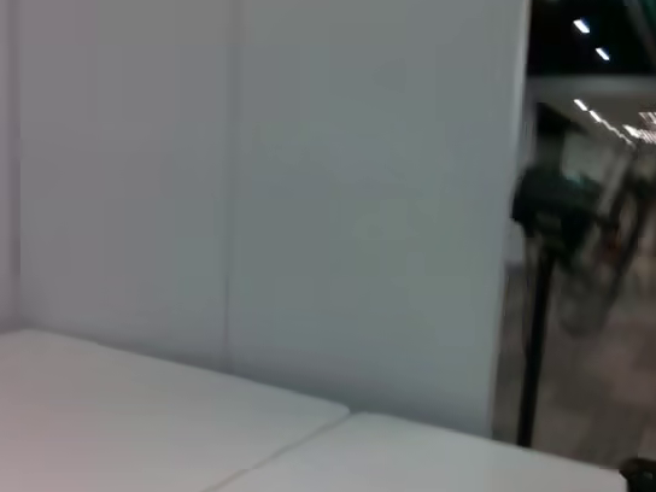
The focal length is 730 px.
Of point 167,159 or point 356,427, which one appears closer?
point 356,427

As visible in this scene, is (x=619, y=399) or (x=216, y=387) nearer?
(x=216, y=387)

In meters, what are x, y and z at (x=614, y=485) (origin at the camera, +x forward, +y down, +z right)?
(0.699, 0.227, 0.270)

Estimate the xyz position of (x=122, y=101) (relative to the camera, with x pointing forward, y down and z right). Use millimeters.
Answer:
(1051, -205, -292)

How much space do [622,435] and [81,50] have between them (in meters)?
2.258

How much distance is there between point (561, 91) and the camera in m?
4.158

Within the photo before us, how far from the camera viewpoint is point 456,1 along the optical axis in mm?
853

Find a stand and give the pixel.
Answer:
(546, 270)

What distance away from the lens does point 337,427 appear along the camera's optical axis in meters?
0.803

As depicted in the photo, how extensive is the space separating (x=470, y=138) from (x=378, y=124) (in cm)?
11.6

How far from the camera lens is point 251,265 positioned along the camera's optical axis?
1000mm

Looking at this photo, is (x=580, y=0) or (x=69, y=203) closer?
(x=69, y=203)

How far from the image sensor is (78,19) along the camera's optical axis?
106.2 centimetres

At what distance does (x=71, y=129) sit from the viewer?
1.092 meters

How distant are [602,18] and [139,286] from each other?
12.976 feet

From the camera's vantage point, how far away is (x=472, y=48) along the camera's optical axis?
2.795ft

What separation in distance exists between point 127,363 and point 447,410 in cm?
42.6

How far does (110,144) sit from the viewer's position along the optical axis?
1.068 m
